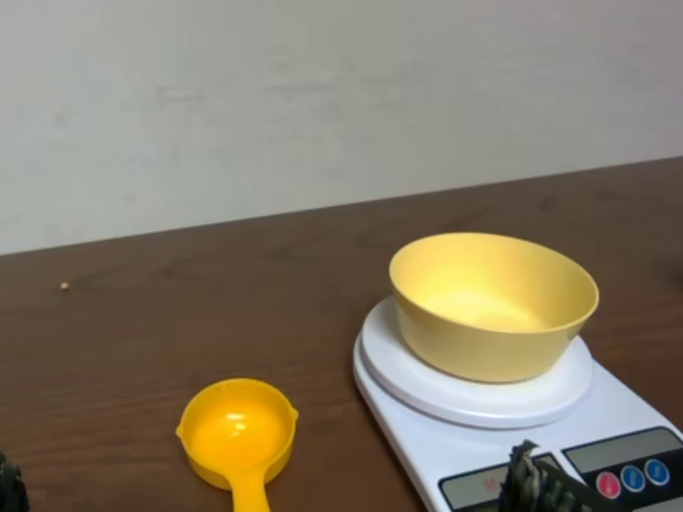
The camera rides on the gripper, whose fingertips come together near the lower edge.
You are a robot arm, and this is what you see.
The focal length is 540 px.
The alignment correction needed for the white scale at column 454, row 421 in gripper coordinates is 10 cm to the right and 12 cm down.
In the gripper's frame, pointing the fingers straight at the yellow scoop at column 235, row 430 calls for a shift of 2 cm to the left and 15 cm down.
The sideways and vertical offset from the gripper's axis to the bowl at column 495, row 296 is 16 cm to the right and 9 cm down.
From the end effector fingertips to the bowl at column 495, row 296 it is 32 cm.
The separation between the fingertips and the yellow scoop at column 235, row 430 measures 24 cm.
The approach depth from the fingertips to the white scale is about 17 cm.
